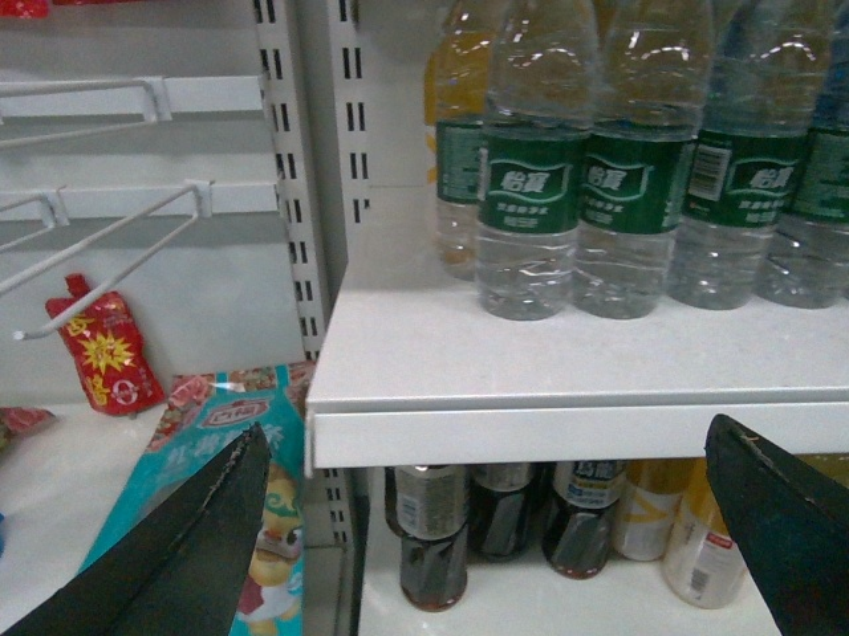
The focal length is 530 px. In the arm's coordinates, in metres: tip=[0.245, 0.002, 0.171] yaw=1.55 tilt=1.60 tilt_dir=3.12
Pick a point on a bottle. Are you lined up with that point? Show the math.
Bottle: pixel (540, 96)
Going straight down, the gripper lands: below the picture
Error right in the picture: about 0.049 m
Error up in the picture: about 0.236 m
Picture right, in the arm's axes = (cos(yaw), sin(yaw)) = (cos(1.55), sin(1.55)) = (0.021, 1.000)
Picture up, in the arm's axes = (-sin(yaw), cos(yaw)) = (-1.000, 0.021)
Move = error right * picture right + error up * picture up = 0.049 * (0.021, 1.000) + 0.236 * (-1.000, 0.021) = (-0.235, 0.054) m
Target = tip + move = (0.245, 0.002) + (-0.235, 0.054) = (0.010, 0.056) m
Distance to move = sqrt((-0.235)^2 + 0.054^2) = 0.241 m
Lined up (within 0.02 m)? 0.241 >= 0.02, so no
